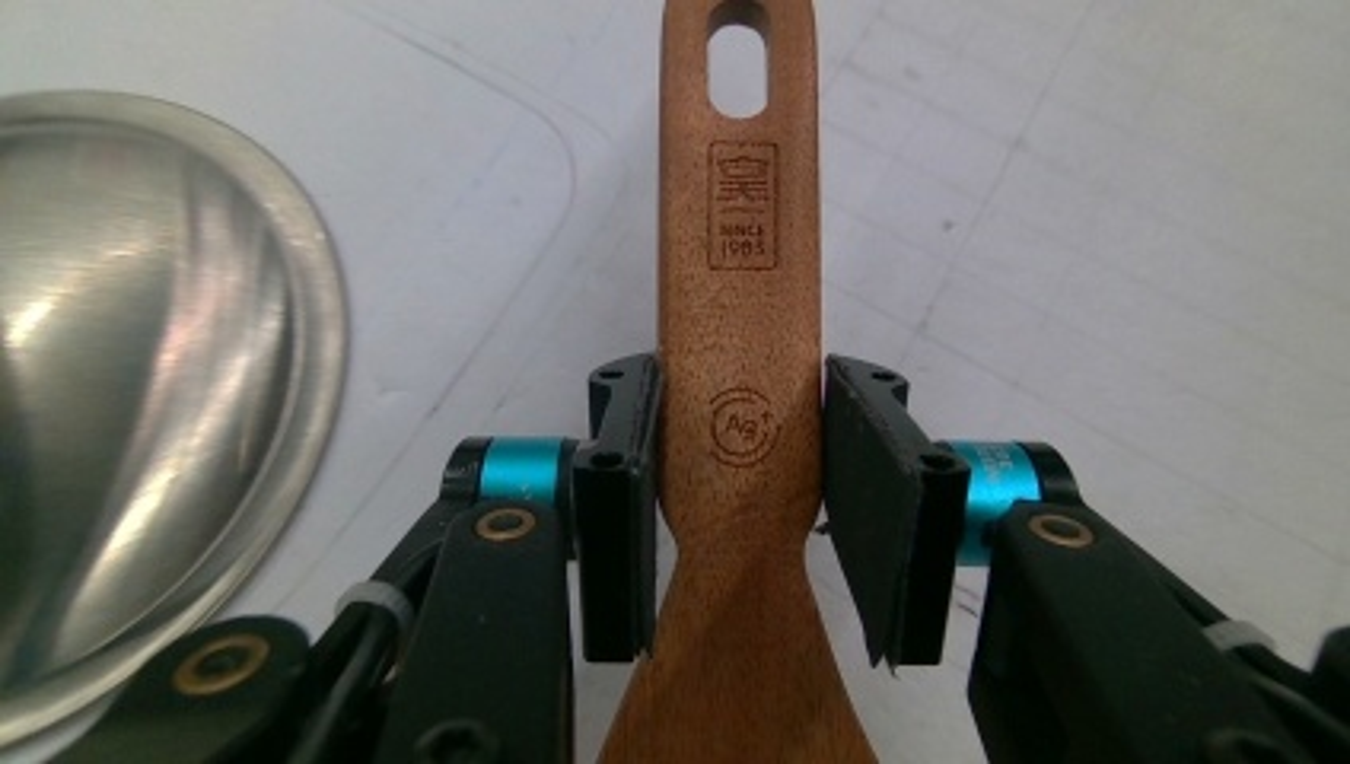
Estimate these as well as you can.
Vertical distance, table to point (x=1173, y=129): 0.0 centimetres
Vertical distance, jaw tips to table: 2.8 centimetres
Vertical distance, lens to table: 13.6 centimetres
